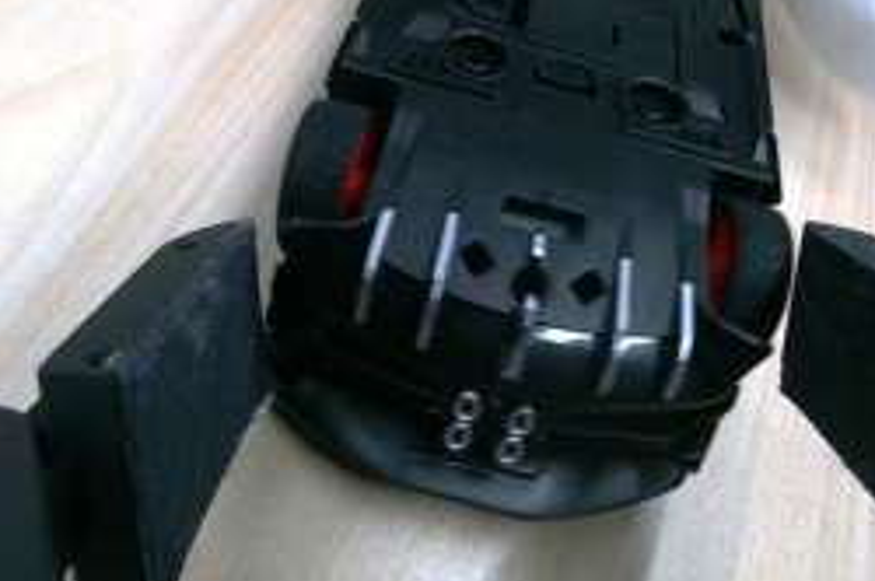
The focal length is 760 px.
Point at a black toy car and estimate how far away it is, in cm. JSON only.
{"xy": [533, 278], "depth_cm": 8.3}
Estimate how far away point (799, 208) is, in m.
0.160
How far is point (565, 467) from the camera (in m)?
0.093
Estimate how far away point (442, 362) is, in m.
0.082
